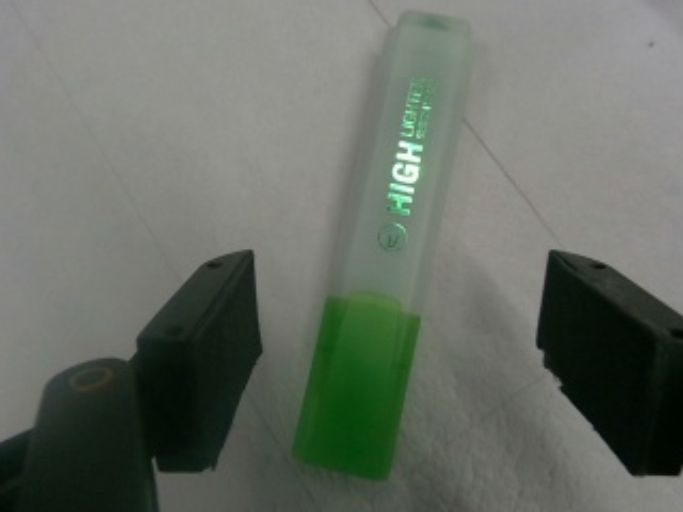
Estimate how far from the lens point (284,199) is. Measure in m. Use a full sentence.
The estimated depth of point (284,199) from the camera is 0.13 m.
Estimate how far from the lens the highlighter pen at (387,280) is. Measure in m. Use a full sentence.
The estimated depth of the highlighter pen at (387,280) from the camera is 0.11 m.
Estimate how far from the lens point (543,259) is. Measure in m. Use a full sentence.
The estimated depth of point (543,259) from the camera is 0.13 m.
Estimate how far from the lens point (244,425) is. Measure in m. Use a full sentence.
The estimated depth of point (244,425) from the camera is 0.12 m.
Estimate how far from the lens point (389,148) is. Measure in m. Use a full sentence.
The estimated depth of point (389,148) from the camera is 0.12 m.
